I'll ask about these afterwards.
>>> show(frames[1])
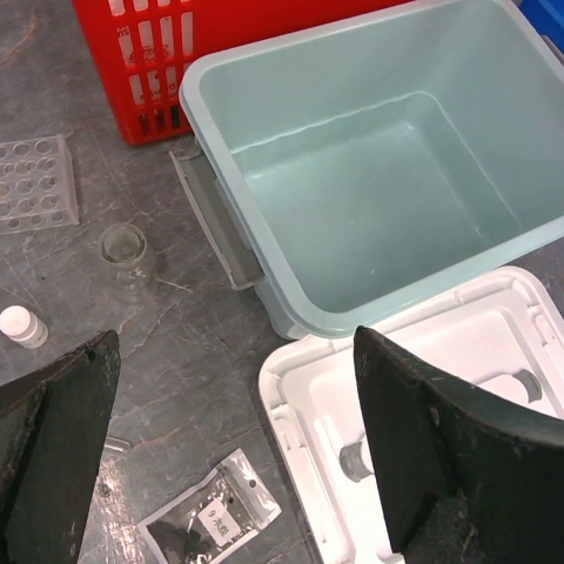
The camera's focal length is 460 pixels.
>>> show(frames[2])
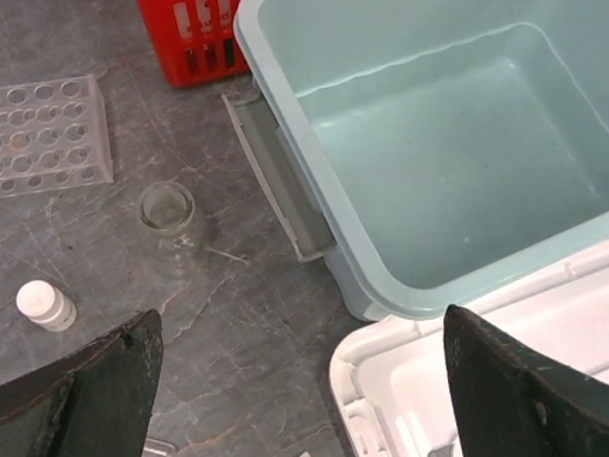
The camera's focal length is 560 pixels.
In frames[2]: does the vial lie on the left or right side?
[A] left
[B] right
A
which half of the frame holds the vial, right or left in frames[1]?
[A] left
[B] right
A
